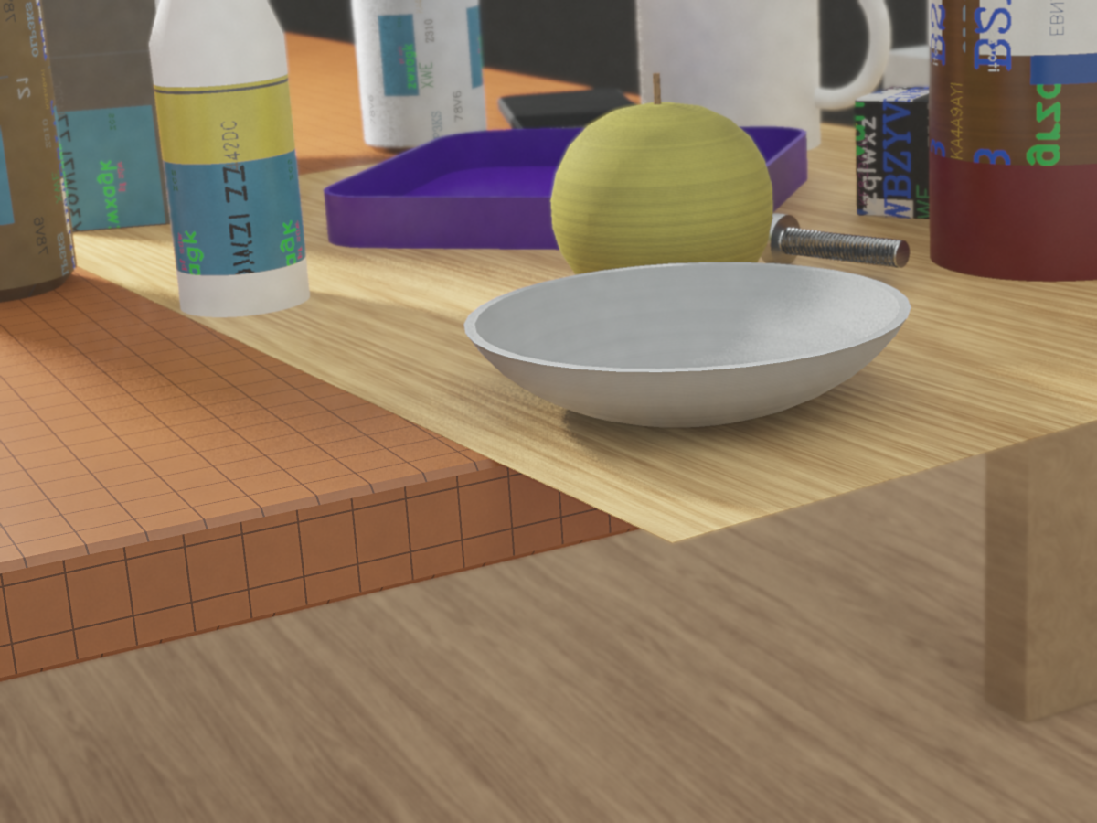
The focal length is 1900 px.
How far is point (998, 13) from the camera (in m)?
0.63
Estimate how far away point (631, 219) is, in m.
0.60
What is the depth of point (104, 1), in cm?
82.1
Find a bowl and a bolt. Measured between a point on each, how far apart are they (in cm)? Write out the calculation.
Bowl: pixel (687, 335), depth ~ 58.0 cm
Bolt: pixel (830, 246), depth ~ 67.5 cm
Difference in the image plane ~ 6.8 cm
Depth difference = 67.5 - 58.0 = 9.5 cm
Total distance = sqrt(difference in the image plane**2 + depth difference**2) = sqrt(6.8**2 + 9.5**2) = 11.7 cm
